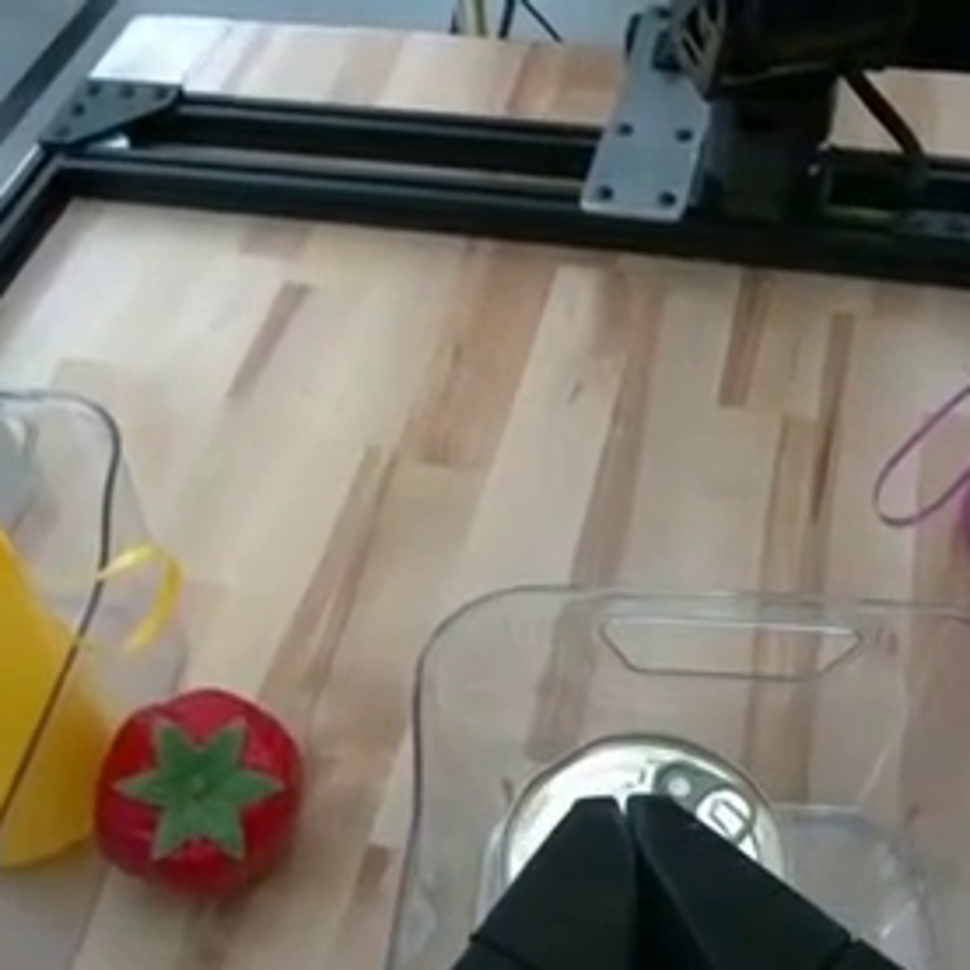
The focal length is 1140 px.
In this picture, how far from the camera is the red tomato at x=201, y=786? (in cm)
Roughly 34.5 cm from the viewpoint.

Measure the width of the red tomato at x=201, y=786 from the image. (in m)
I'd put it at 0.059 m.

